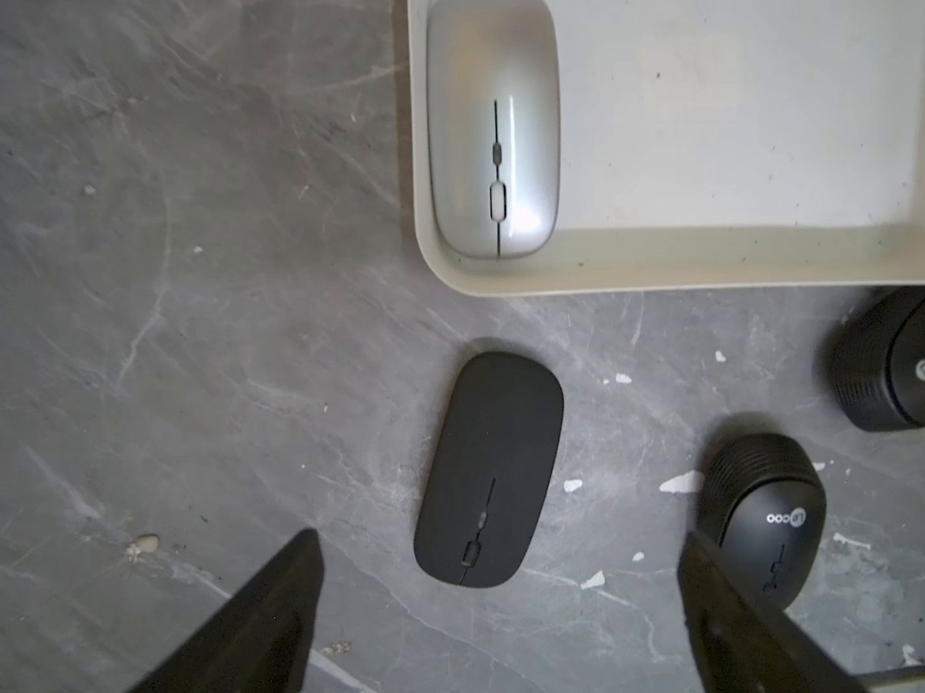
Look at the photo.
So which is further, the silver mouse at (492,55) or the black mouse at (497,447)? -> black mouse
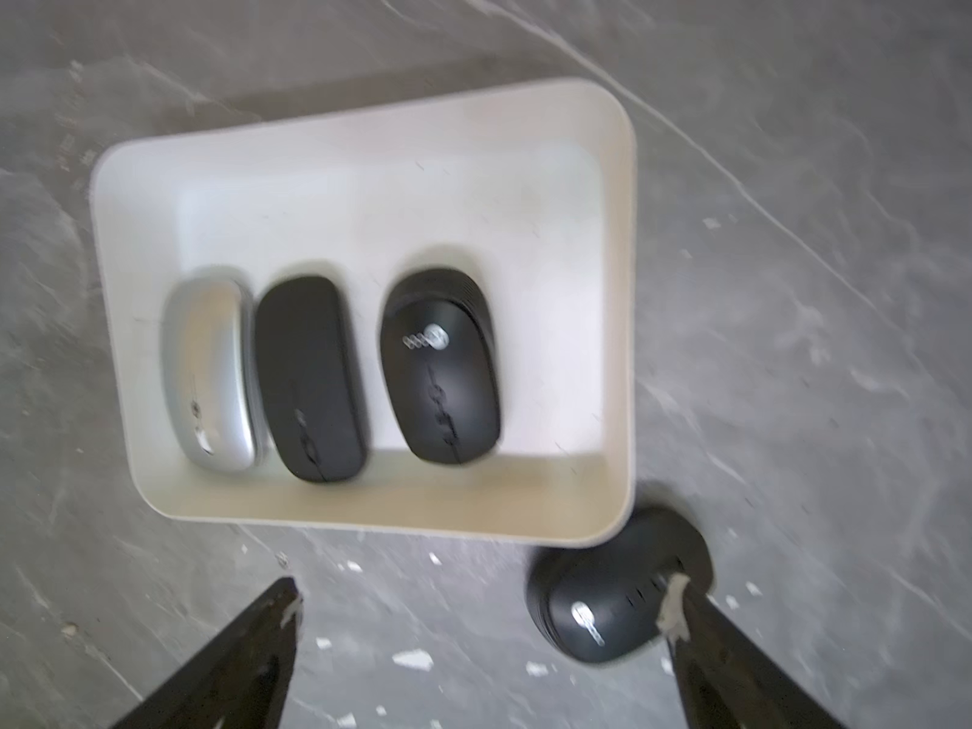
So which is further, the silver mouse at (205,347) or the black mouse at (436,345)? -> silver mouse
